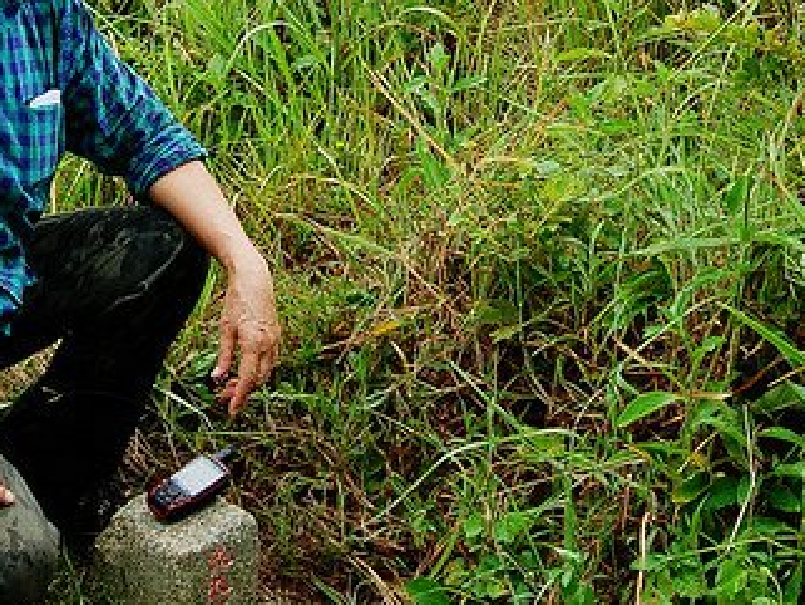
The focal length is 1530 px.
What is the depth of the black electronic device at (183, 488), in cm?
267.2
